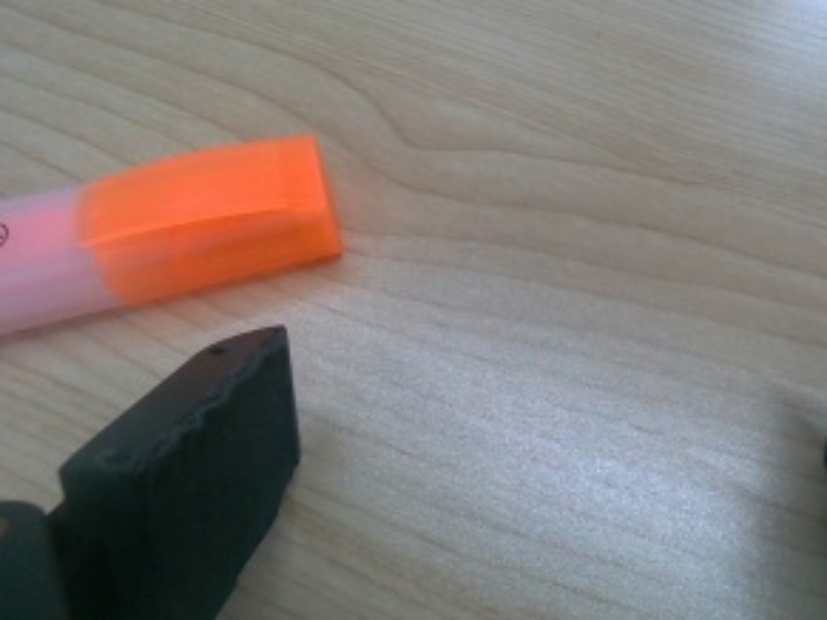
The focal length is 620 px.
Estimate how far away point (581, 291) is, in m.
0.117
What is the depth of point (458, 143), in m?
0.133
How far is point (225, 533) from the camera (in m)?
0.070
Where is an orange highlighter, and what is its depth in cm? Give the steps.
Location: (208, 217)
Edges: (96, 181), (125, 303)
Size in pixels = √((125 − 96)² + (303 − 181)²) = 125 px
True size ≈ 2.3 cm
Distance from the camera = focal length × true size ÷ size in pixels = 620 × 2.3 ÷ 125 = 11.4 cm
